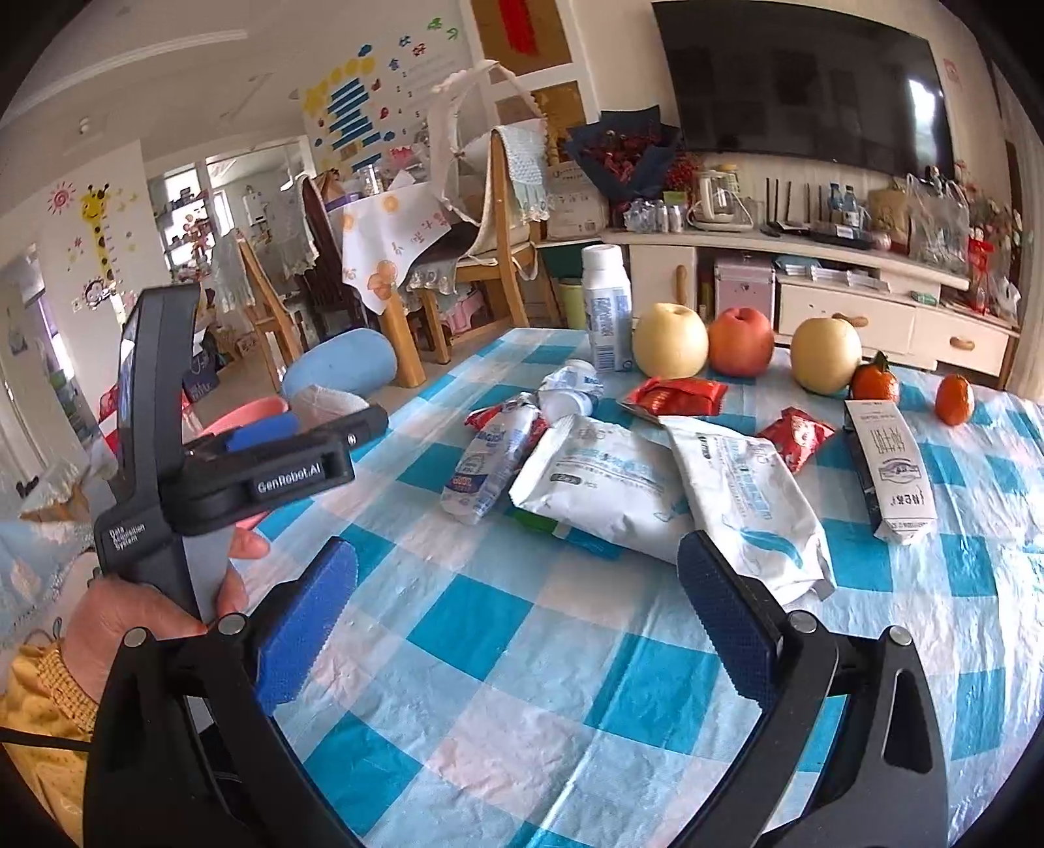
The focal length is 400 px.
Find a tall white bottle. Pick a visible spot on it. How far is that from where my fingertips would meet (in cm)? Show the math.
Where the fingertips would meet: at (519, 536), depth ≈ 12.9 cm
Tall white bottle: at (607, 287), depth ≈ 37.7 cm
Ahead = object depth - fingertip depth = 37.7 - 12.9 = 24.8 cm
Right of the fingertips ≈ 9.0 cm
Down from the fingertips ≈ -17.5 cm
Distance = √(ahead² + right² + down²) = √(24.8² + 9.0² + (-17.5)²) = 31.7 cm
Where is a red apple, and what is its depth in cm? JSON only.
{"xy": [741, 334], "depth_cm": 34.3}
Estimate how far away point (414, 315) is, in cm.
174.2
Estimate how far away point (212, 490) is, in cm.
11.7
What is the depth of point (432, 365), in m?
1.740
